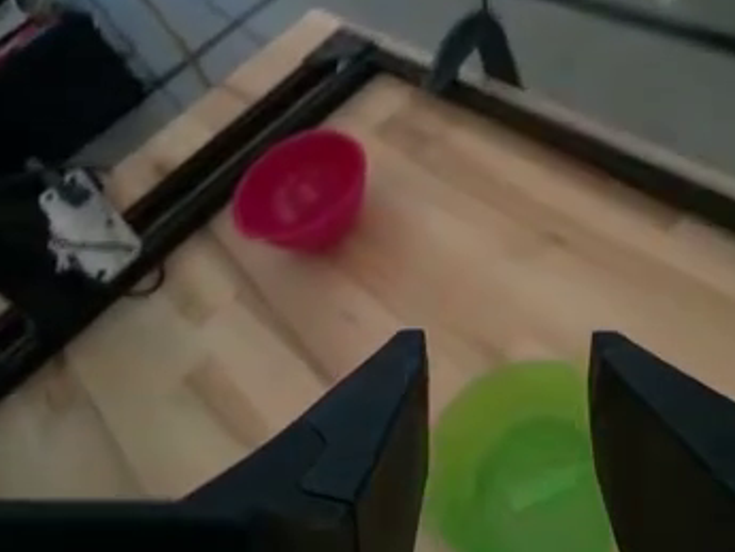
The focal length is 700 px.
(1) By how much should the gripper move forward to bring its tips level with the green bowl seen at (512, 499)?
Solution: Approx. 21.8 cm.
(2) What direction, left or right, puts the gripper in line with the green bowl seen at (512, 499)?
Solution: right
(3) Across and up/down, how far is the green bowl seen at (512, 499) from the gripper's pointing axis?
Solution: Right by 2.7 cm / down by 22.1 cm.
